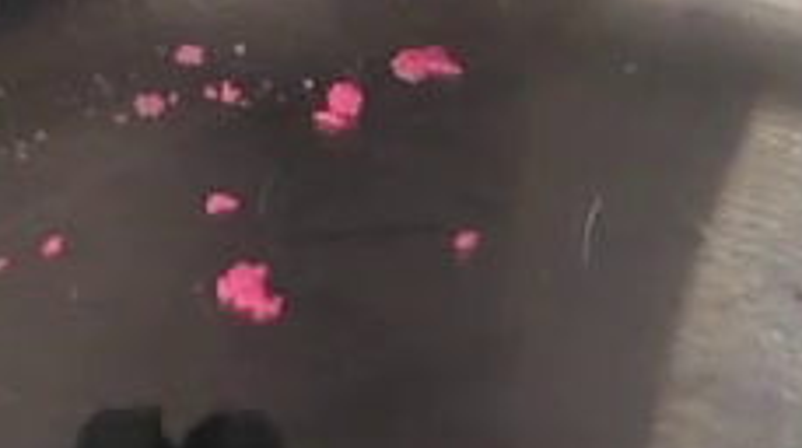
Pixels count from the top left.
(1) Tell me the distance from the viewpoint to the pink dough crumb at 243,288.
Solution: ~21.7cm.
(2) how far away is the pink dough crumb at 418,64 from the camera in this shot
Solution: ~24.5cm.
